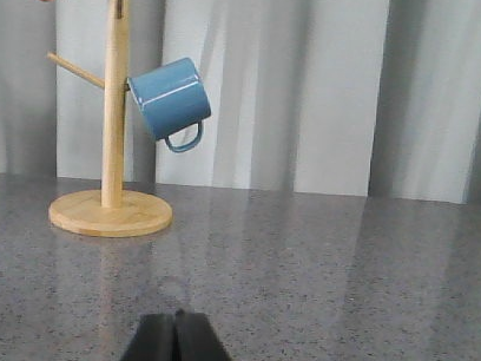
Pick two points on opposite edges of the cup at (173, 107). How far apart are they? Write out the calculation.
Physical size: about 6.8 cm
Edges: (143, 119), (207, 96)
Apparent size = sqrt((207 - 143)^2 + (119 - 96)^2) = 68 px
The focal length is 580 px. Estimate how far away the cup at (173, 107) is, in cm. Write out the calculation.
Depth = focal length * physical size / apparent size = 580 * 6.8 / 68 = 58.0 cm
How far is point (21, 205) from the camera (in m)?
0.641
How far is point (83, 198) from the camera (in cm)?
65.0
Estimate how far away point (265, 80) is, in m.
0.731
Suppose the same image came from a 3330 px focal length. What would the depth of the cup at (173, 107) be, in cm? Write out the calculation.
Depth = focal length * physical size / apparent size = 3330 * 6.8 / 68 = 333.0 cm
